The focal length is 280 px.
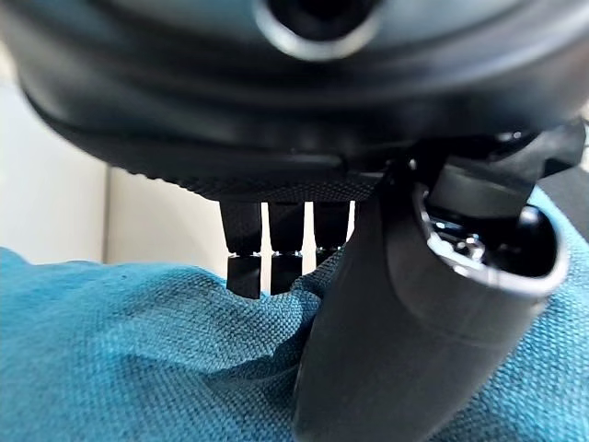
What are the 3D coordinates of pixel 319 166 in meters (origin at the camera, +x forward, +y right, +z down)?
(0.069, 0.003, -0.016)

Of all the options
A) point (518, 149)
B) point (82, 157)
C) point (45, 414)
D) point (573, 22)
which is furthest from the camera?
point (82, 157)

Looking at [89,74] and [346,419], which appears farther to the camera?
[346,419]

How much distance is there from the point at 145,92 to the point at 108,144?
0.02 metres

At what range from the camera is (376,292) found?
0.226 feet

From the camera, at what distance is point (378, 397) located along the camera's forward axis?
7.4 centimetres

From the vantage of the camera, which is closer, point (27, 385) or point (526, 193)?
point (526, 193)

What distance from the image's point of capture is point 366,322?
0.236ft

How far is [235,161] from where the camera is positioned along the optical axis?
6.5cm

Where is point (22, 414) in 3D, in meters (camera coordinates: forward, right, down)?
(0.093, -0.098, 0.063)

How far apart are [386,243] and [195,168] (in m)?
0.05

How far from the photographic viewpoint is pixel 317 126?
0.06 metres

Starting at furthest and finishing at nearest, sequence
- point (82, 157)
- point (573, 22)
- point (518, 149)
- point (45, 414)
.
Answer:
point (82, 157) → point (45, 414) → point (518, 149) → point (573, 22)

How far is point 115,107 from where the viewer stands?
0.180 ft

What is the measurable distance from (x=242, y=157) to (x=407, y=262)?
44mm

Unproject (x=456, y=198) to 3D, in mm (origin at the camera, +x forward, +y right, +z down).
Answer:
(65, 34, -8)

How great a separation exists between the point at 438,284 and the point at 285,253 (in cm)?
9.7

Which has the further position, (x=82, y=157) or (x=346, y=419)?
(x=82, y=157)

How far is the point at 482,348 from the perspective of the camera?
0.198 ft

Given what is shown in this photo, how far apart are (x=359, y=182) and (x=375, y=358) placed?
48 millimetres

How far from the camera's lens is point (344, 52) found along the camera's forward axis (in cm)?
4.6

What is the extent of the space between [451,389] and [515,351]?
2.8 centimetres

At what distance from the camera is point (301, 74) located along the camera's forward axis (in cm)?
4.8
